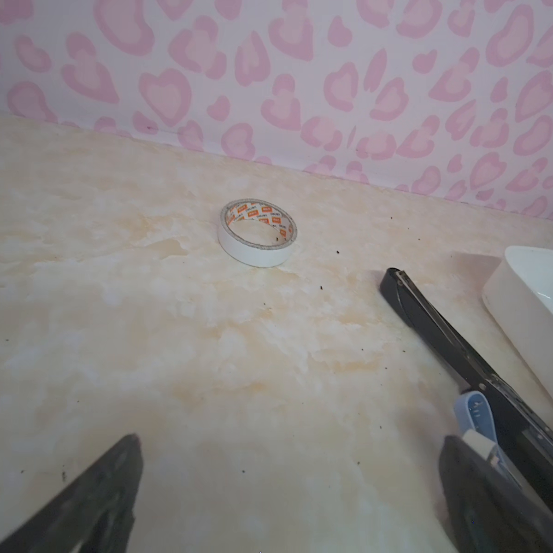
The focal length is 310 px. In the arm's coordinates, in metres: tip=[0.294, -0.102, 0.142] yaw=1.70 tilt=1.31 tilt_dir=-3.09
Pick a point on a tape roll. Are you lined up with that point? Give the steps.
Tape roll: at (254, 254)
Spot straight below the gripper: (225, 545)
Offset right in the image ≈ -0.002 m
Offset up in the image ≈ 0.227 m
Image right, in the arm's axes = (cos(yaw), sin(yaw)) = (cos(1.70), sin(1.70)) = (-0.129, 0.992)
Image up, in the arm's axes = (-sin(yaw), cos(yaw)) = (-0.992, -0.129)
Move = offset right · image right + offset up · image up = -0.002 · (-0.129, 0.992) + 0.227 · (-0.992, -0.129) = (-0.225, -0.031) m
Goal = tip + move = (0.294, -0.102) + (-0.225, -0.031) = (0.069, -0.133) m
Length of the move = √((-0.225)² + (-0.031)²) = 0.227 m
Lined up (within 0.02 m)? 0.227 ≥ 0.02, so no
